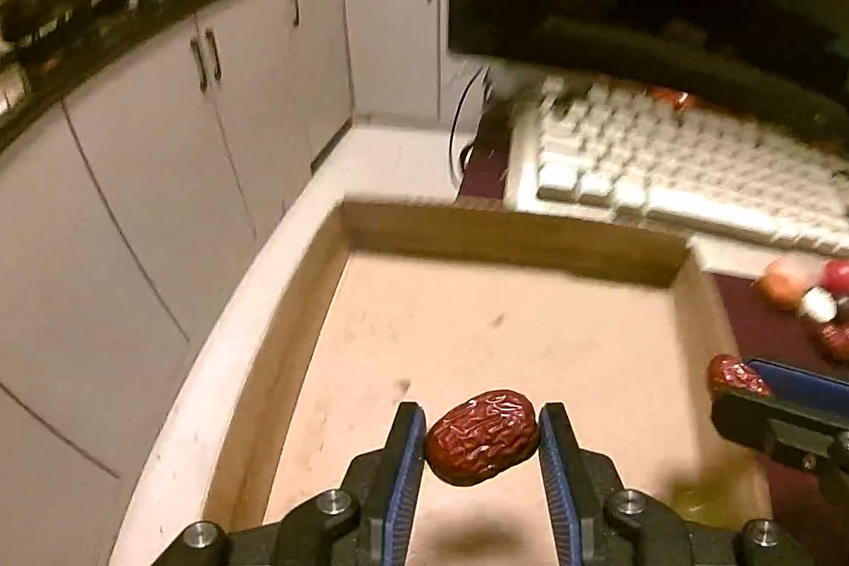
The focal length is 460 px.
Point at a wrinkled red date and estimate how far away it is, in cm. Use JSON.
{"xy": [483, 437], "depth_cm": 11.1}
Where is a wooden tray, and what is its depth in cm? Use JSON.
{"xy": [523, 329], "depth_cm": 23.5}
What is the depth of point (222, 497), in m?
0.14
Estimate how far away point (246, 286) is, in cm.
114.9
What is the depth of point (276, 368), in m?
0.19
